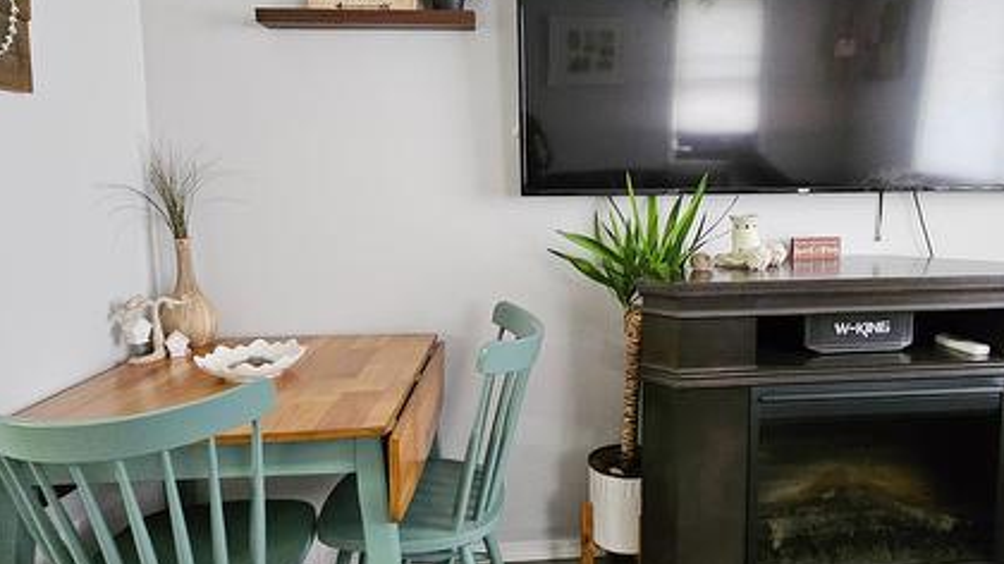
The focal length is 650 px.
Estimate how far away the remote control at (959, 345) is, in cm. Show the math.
Edges: (934, 341), (990, 353)
Actual size parallel to the image plane ~ 15.8 cm
Size in the image = sqrt((990 - 934)**2 + (353 - 341)**2) = 57 px
Distance = focal length * actual size / size in the image = 650 * 15.8 / 57 = 180.2 cm
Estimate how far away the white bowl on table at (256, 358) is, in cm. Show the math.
Edges: (194, 363), (306, 349)
Actual size parallel to the image plane ~ 28.5 cm
Size in the image = sqrt((306 - 194)**2 + (363 - 349)**2) = 113 px
Distance = focal length * actual size / size in the image = 650 * 28.5 / 113 = 163.9 cm
